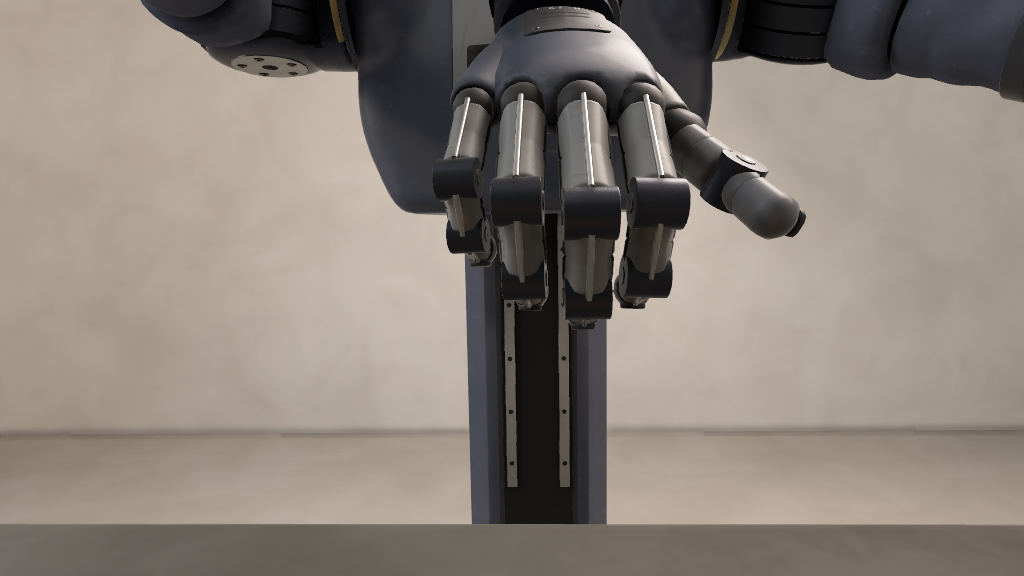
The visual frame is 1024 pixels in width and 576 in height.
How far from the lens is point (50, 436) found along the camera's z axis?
2.646m

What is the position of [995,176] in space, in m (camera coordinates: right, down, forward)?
(1.896, -0.437, 2.409)

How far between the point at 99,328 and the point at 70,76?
1038 millimetres

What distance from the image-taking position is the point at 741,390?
2539mm

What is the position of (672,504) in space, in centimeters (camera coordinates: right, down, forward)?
(50.1, 67.6, 191.7)

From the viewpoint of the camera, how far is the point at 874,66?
1.493 ft

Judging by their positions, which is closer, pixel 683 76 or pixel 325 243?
pixel 683 76

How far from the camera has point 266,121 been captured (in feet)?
8.162

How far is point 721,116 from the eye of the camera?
2.421 metres

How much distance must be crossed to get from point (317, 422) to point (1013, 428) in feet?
9.466

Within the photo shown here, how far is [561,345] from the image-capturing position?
0.675 m

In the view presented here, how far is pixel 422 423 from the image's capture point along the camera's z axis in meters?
2.604

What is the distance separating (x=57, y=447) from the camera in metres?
2.512

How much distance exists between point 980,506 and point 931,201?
117.5cm

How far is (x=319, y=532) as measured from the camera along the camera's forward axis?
26.2cm

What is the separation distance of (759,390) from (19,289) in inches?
123.52

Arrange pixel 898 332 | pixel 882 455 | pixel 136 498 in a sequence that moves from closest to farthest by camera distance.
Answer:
pixel 136 498, pixel 882 455, pixel 898 332

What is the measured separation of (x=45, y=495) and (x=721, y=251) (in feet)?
8.493

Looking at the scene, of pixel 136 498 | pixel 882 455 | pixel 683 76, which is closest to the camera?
pixel 683 76

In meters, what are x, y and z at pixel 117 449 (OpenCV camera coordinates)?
(-1.591, 0.651, 2.477)

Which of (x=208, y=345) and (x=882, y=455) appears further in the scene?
(x=208, y=345)

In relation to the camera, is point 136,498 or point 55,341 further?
point 55,341

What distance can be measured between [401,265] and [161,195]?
3.389 ft
